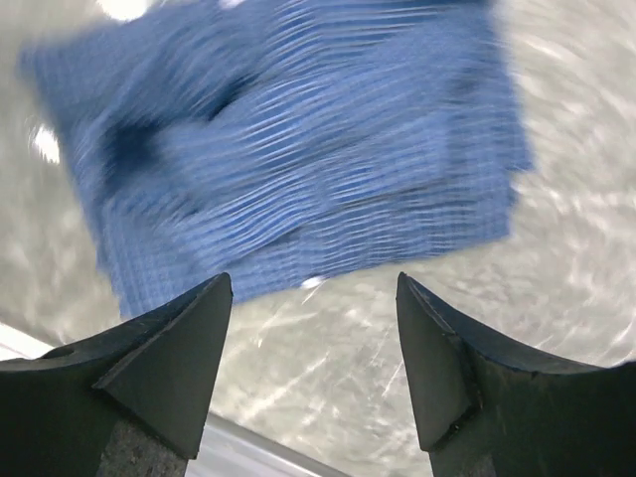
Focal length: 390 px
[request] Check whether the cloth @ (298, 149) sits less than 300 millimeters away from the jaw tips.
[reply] yes
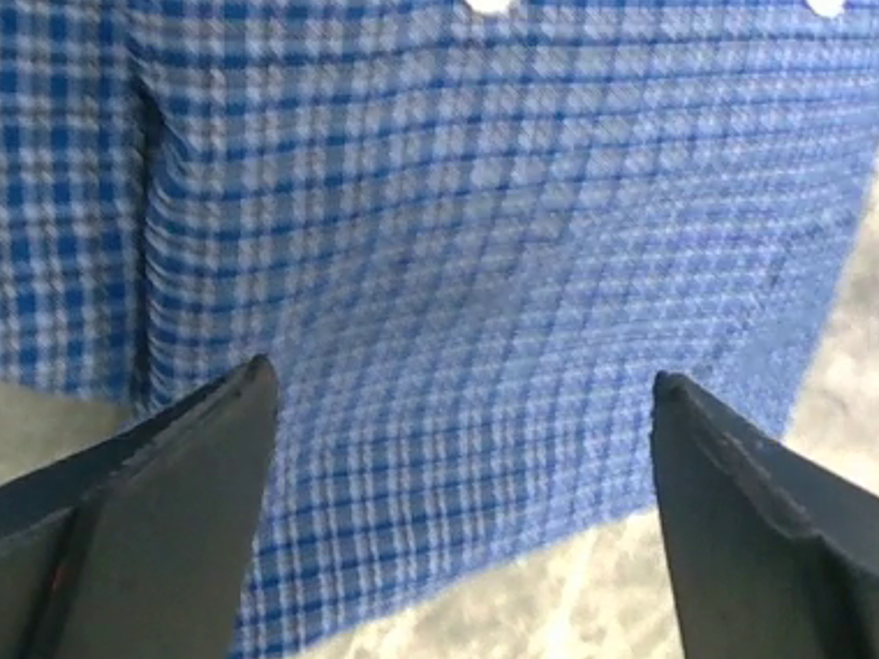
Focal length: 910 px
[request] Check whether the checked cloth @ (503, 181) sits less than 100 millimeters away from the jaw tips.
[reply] yes
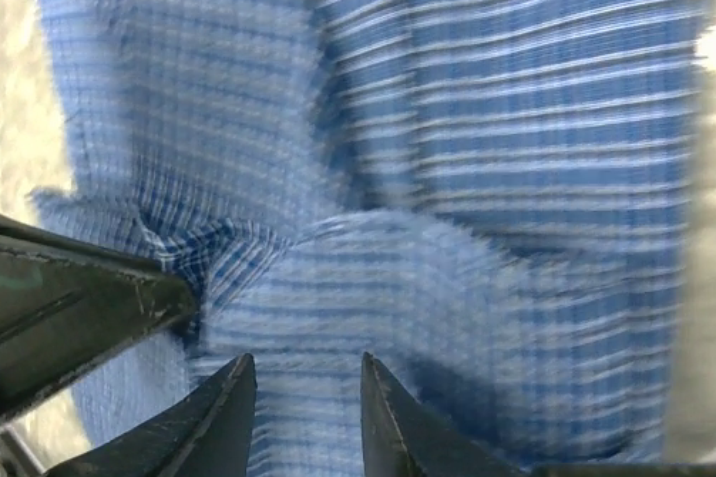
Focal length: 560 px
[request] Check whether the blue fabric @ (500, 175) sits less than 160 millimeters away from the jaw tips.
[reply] yes
